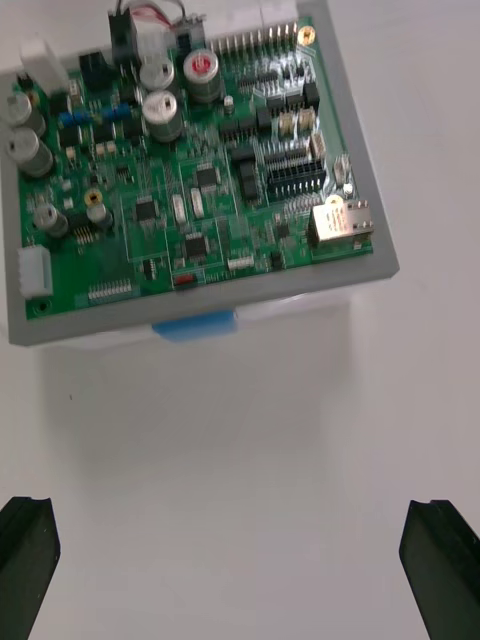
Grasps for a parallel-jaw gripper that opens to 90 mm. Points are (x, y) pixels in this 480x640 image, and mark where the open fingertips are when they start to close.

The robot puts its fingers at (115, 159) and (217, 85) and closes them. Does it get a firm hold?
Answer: No

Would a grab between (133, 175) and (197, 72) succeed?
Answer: No

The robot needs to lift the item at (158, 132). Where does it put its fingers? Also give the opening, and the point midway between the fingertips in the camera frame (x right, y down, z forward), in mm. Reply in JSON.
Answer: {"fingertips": [[106, 122], [228, 122]], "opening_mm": 65, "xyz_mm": [-35, -102, 200]}

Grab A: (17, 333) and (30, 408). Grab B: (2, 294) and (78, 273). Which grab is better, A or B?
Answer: B

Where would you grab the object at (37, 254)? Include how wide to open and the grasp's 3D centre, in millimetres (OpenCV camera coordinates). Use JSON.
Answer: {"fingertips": [[6, 279], [71, 267]], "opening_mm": 35, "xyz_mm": [-98, -24, 195]}

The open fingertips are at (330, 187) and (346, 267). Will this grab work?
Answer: Yes

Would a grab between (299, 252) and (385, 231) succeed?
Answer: Yes

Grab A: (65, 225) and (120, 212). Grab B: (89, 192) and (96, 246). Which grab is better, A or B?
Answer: B

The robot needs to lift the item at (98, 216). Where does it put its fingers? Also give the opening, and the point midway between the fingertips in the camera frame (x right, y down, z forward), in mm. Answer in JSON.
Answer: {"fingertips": [[69, 192], [70, 255]], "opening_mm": 34, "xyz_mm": [-83, -49, 196]}

